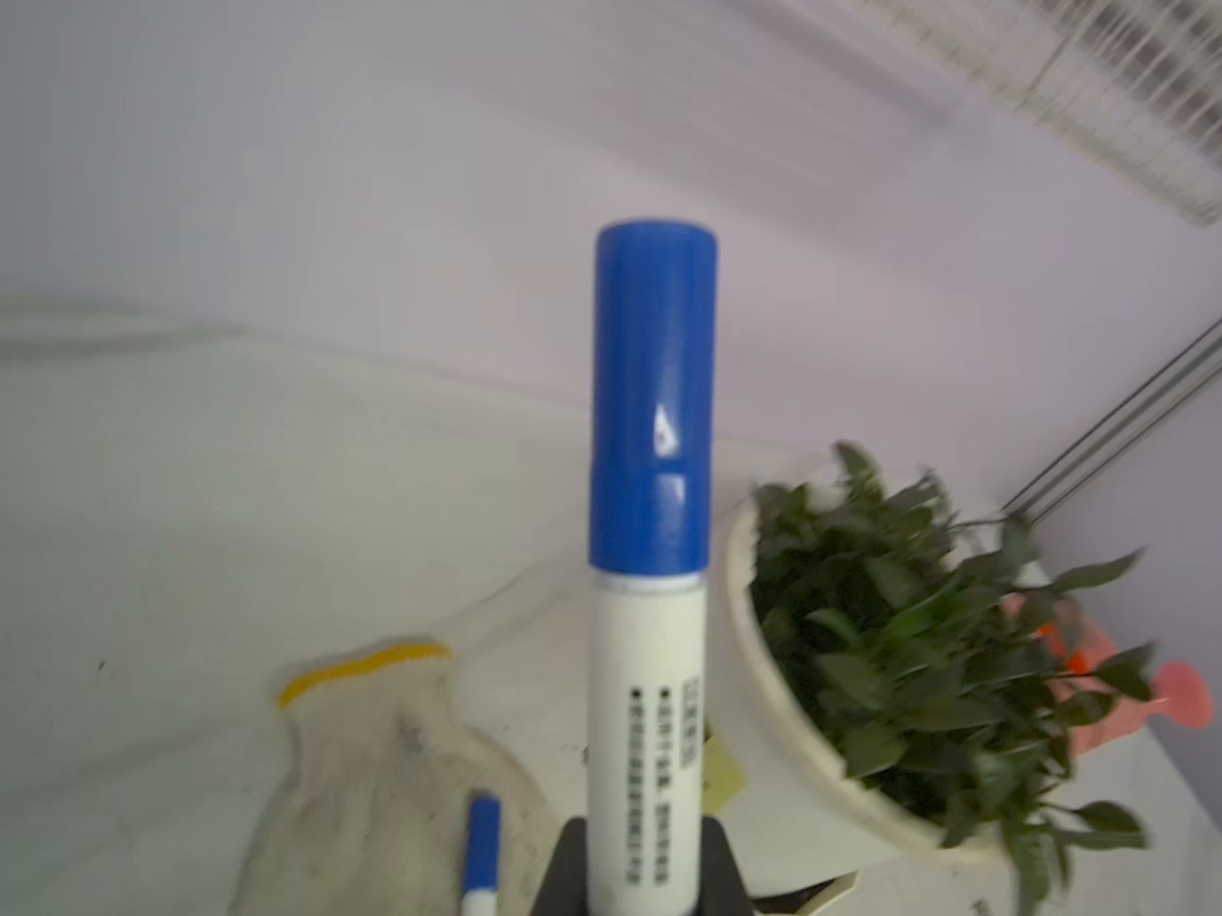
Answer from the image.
- Viewed upside down, would the dirty white knitted glove look lower in the photo than the potted plant?
- No
- If this photo were rotated 90 degrees clockwise, would the blue cap at (653, 258) be below or above the potted plant?
- Above
- Sweeping your gaze down the frame from its upper edge, which would you notice first, the dirty white knitted glove or the potted plant?
- The potted plant
- After rotating this photo by 180 degrees, is the blue cap at (653, 258) to the right or left of the potted plant?
- Right
- Is there more horizontal room between the dirty white knitted glove and the left edge of the photo than between it and the right edge?
- No
- Would the dirty white knitted glove have to move leftward in the picture to reach its centre?
- No
